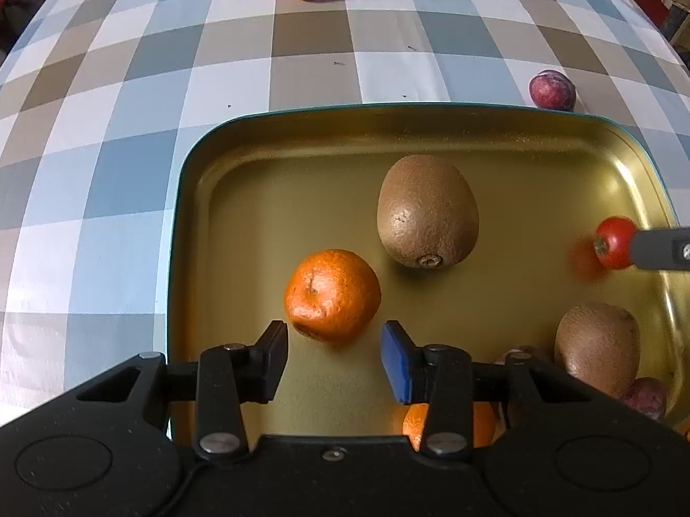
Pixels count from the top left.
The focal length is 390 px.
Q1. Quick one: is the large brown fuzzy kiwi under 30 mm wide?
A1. no

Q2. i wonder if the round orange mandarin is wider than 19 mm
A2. yes

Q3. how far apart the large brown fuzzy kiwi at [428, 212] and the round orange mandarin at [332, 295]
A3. My estimate is 57 mm.

